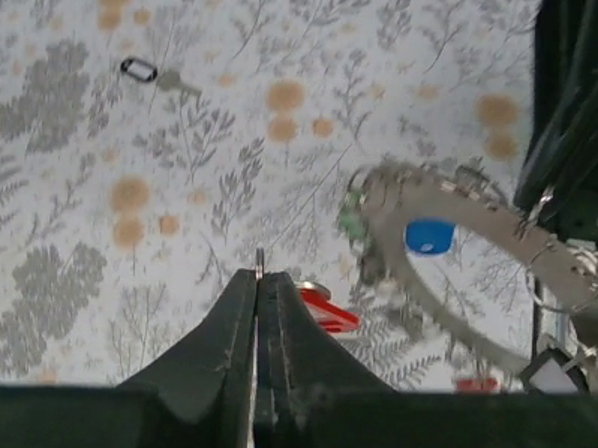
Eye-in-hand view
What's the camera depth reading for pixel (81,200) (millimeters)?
around 552 mm
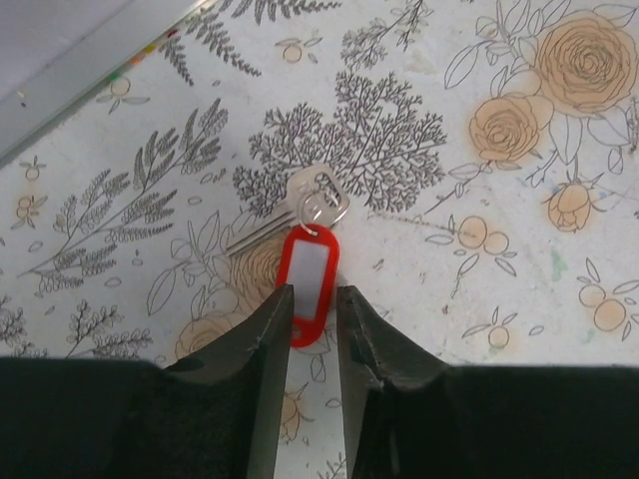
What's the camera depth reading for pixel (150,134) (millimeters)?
around 160 mm
